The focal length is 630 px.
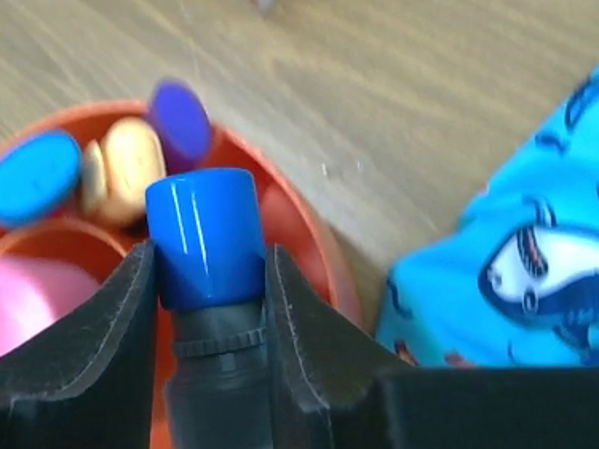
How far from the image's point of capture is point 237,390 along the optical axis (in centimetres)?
12.3

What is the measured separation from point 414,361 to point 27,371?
176mm

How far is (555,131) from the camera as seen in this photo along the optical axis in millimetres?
258

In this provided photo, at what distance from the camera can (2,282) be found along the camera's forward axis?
0.127m

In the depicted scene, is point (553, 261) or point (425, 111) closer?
point (553, 261)

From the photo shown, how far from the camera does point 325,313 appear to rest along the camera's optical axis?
0.334 ft

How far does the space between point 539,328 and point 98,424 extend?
0.199m

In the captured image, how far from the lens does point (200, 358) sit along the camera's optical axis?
12.6cm

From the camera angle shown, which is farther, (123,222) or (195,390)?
(123,222)

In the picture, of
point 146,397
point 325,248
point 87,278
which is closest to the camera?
point 146,397

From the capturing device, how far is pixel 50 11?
0.344m

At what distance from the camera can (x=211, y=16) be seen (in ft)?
1.039

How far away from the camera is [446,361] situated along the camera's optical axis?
22.6cm

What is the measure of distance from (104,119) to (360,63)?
0.136m

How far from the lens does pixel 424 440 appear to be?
35 mm

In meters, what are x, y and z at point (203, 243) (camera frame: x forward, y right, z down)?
(0.129, -0.020, 0.004)

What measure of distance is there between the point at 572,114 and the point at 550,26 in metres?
0.044

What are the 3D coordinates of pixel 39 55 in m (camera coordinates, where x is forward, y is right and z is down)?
(0.339, -0.148, -0.096)

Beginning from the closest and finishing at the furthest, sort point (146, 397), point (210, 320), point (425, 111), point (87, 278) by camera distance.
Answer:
point (146, 397), point (210, 320), point (87, 278), point (425, 111)

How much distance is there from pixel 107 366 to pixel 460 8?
0.841 feet

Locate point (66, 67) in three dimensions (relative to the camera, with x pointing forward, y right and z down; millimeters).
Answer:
(332, -129, -87)

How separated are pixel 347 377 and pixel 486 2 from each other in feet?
0.824

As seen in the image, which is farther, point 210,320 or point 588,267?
point 588,267
